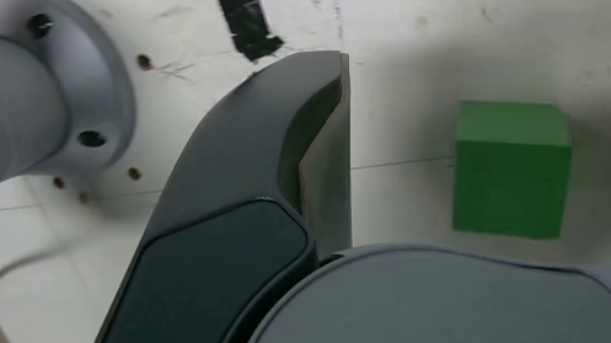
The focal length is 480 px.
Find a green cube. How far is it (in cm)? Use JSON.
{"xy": [512, 144], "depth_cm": 17.0}
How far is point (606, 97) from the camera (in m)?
0.195
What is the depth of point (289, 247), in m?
0.068
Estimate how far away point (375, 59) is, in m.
0.214
